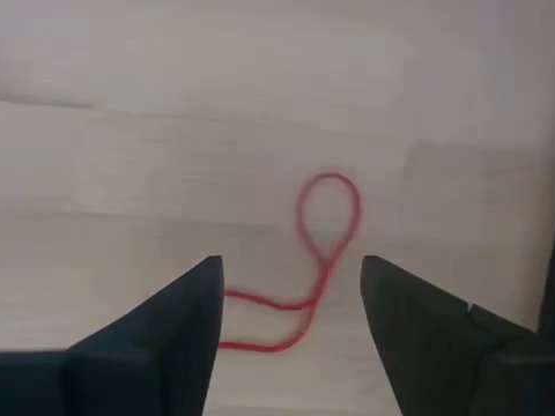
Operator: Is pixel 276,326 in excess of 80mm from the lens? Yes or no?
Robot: Yes
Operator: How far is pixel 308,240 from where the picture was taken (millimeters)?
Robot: It's roughly 182mm from the lens.
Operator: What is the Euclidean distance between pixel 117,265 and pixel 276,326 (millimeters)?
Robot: Roughly 83mm in a straight line.
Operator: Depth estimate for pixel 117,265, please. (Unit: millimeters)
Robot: 174mm from the camera.
